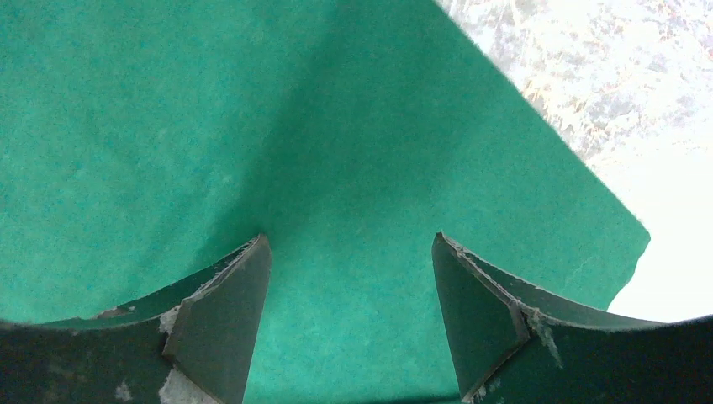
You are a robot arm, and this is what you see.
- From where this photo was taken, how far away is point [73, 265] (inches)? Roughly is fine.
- About 5 in.
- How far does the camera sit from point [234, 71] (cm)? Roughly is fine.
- About 13 cm.
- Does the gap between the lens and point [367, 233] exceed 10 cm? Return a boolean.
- True
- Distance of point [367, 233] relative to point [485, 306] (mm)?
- About 87 mm.
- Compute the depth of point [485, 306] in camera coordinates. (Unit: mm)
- About 89 mm.
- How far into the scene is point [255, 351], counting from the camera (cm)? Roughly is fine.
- About 18 cm.
